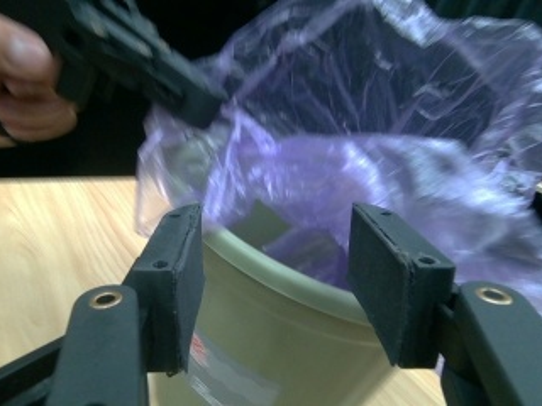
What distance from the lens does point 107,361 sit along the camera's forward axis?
51mm

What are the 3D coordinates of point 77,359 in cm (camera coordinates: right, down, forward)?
(-2.8, 2.3, 5.1)

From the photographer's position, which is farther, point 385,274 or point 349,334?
point 349,334

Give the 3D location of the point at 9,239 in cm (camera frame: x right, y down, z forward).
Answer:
(-29.3, 4.1, 39.1)

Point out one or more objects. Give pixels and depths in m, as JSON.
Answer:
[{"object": "green bin", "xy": [268, 330], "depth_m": 0.186}]

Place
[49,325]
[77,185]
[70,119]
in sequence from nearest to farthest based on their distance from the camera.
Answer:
[70,119] → [49,325] → [77,185]

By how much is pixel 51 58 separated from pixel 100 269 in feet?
0.934

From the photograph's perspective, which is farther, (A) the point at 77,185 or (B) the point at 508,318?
(A) the point at 77,185

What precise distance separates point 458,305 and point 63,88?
0.196m

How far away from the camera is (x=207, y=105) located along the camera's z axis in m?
0.183

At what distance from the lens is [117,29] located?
0.181 metres

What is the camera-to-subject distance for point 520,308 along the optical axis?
0.217 feet

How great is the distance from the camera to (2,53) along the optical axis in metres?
0.162

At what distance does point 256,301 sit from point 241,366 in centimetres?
5.2

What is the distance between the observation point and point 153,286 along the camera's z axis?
0.230ft

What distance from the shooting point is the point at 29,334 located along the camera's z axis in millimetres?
303

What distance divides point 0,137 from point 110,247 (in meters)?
0.238

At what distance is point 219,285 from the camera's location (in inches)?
7.44
